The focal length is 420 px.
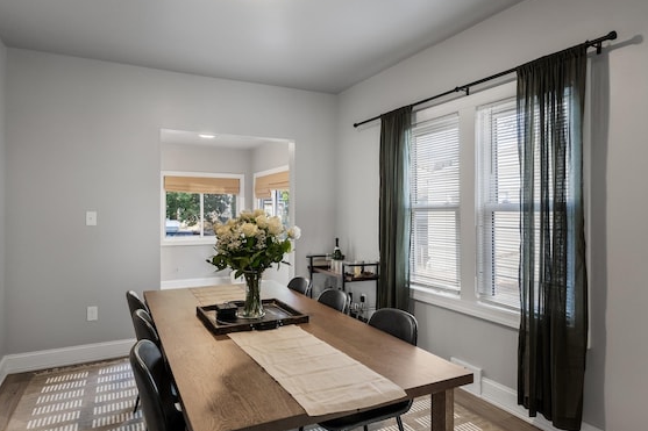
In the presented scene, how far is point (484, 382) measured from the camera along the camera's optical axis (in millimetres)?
2954

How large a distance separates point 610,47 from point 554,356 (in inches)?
67.0

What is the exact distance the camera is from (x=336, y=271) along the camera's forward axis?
169 inches

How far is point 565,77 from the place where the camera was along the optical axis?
7.74ft

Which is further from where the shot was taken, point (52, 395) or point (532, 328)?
point (52, 395)

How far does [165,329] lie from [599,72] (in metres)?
2.65

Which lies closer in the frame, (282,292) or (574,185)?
(574,185)

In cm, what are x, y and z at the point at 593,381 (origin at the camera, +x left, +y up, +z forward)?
(-147, -91, 231)

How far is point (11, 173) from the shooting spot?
3499 millimetres

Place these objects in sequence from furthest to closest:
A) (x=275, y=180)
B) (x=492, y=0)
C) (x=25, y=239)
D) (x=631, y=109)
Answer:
(x=275, y=180), (x=25, y=239), (x=492, y=0), (x=631, y=109)

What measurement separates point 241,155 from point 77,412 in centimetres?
561

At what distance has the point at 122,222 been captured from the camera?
3.90 m

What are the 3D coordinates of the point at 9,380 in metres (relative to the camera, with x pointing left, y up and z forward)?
(2.47, -1.30, 3.33)

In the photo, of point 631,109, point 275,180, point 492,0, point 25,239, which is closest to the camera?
point 631,109

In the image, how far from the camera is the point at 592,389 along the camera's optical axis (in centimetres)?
231

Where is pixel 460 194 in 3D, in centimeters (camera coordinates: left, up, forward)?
(-103, 16, 320)

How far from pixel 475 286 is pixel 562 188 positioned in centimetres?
100

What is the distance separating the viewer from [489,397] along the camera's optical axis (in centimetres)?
292

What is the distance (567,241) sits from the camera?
2.33 m

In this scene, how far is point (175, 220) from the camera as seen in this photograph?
751 cm

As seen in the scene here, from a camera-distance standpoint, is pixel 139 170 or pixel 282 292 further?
pixel 139 170

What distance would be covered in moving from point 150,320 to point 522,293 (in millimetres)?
2226

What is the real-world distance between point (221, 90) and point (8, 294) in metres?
2.61
